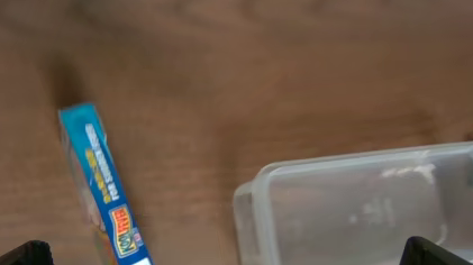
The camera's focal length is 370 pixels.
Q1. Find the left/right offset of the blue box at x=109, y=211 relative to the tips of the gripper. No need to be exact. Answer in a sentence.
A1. The arm's lateral step to align the jaws with the blue box at x=109, y=211 is 8 centimetres left.

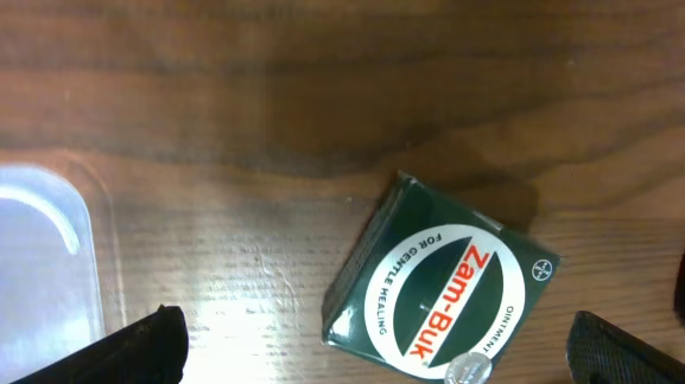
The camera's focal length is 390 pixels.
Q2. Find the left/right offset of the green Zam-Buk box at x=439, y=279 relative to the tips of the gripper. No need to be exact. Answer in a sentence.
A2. The arm's lateral step to align the jaws with the green Zam-Buk box at x=439, y=279 is 2 centimetres right.

